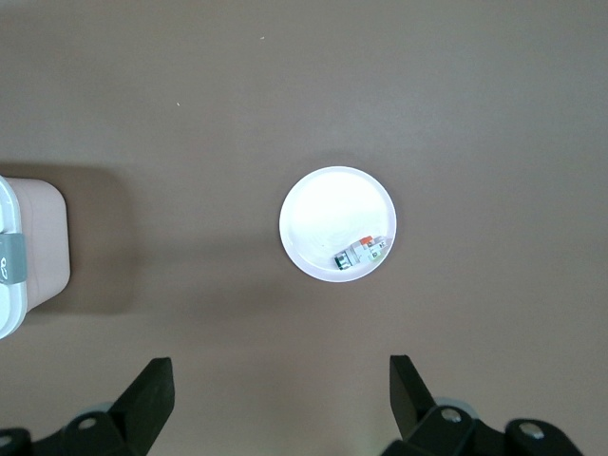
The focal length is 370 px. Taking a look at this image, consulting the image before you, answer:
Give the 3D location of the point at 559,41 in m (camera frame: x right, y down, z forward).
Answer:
(0.374, -0.279, 0.539)

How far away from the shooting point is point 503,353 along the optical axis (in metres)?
0.608

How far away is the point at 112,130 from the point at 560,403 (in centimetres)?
86.8

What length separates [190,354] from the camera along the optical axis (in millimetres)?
632

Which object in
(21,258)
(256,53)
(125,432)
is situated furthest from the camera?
(256,53)

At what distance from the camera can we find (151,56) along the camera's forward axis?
56.8cm

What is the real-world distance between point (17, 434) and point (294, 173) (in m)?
0.510

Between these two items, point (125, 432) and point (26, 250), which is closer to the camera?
point (125, 432)

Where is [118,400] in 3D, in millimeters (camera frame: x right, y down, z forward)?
(-60, 55, 117)

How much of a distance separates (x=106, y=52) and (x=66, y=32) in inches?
2.75

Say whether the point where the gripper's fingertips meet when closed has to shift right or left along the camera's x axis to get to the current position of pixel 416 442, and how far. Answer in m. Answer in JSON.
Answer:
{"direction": "right", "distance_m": 0.038}

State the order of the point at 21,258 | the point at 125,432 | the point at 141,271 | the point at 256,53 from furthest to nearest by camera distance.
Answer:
the point at 141,271 > the point at 256,53 > the point at 21,258 > the point at 125,432

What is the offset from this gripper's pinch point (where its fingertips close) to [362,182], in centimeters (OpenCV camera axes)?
(9.7, -13.1, 39.9)

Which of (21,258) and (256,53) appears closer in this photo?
(21,258)

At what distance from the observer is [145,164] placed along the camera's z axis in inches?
23.31

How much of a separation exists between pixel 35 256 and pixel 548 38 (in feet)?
2.661

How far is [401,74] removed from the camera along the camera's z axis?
0.556 meters

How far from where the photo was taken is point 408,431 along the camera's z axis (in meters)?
0.121

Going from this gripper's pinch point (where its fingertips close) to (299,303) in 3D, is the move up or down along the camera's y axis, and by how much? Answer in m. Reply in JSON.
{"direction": "down", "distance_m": 0.063}

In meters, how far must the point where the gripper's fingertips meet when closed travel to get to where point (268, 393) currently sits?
0.526

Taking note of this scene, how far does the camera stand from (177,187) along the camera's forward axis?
595 millimetres

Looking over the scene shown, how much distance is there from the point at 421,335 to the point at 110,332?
1.742 feet

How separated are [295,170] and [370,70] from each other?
0.618ft

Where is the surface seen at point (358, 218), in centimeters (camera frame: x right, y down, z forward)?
(8.1, -1.6, 57.2)

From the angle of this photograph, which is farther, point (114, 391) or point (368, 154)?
point (114, 391)

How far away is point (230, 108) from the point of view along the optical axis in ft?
1.884

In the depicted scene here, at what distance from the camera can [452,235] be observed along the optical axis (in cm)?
58.5
